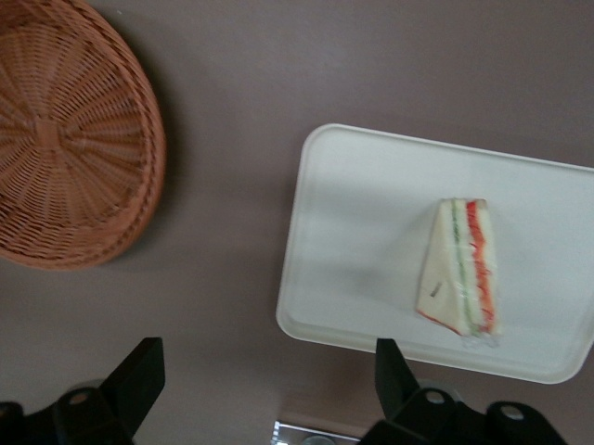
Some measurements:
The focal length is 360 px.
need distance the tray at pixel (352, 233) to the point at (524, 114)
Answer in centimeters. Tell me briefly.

roughly 21.5 centimeters

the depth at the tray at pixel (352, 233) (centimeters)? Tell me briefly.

About 41.8 centimeters from the camera.

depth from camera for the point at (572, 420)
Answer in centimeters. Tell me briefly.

Close to 47.0 centimeters.

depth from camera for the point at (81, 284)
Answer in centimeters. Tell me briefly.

Somewhere near 47.0 centimeters.

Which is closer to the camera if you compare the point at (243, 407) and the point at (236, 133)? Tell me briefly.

The point at (236, 133).

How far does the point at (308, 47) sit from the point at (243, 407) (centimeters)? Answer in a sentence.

It comes to 47.0 centimeters.

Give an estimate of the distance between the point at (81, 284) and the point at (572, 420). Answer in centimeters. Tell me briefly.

66.7 centimeters

